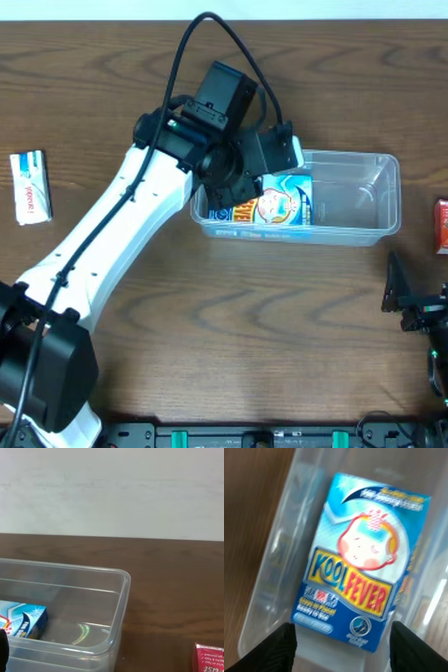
Q: Estimate the gripper-frame move that brings the fingertips to the red box at <212, 667>.
A: Go 10.3 cm right, 12.2 cm down and 9.7 cm forward.
Q: camera to the container at <105, 603> distance pls
A: Maybe 30.5 cm.
Q: L/R offset to the container at <105, 603> from the tips?
A: About 1.6 cm left, I think.
